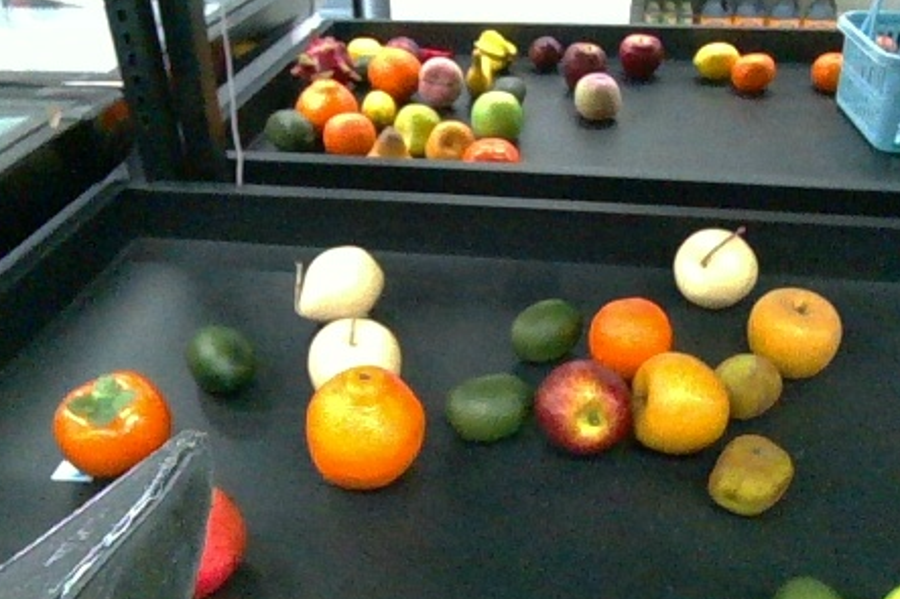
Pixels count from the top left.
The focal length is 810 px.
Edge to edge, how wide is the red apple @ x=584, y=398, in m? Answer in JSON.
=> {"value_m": 0.080}
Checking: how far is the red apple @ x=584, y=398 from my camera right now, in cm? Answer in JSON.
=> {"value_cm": 66.8}
